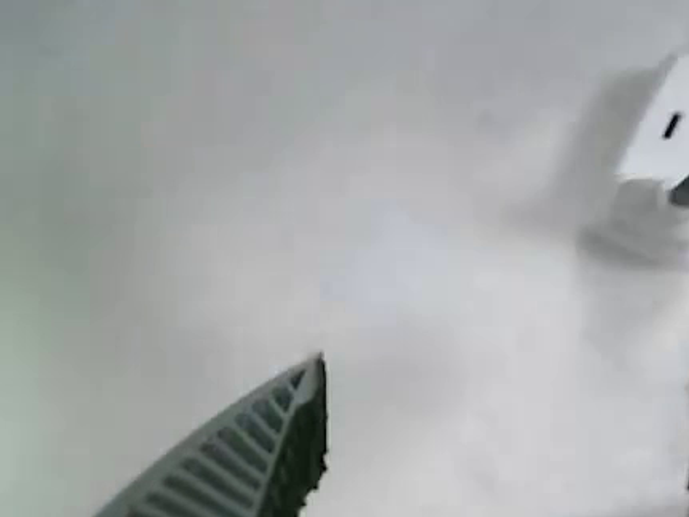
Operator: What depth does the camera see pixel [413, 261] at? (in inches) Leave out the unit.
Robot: 8.6
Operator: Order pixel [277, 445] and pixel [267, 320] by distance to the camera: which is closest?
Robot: pixel [277, 445]
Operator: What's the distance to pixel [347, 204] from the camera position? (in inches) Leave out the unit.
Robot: 8.8
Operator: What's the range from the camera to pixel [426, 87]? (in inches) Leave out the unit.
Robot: 8.4
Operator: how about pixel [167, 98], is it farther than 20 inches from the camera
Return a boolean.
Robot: False
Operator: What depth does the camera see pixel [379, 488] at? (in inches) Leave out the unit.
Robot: 8.9
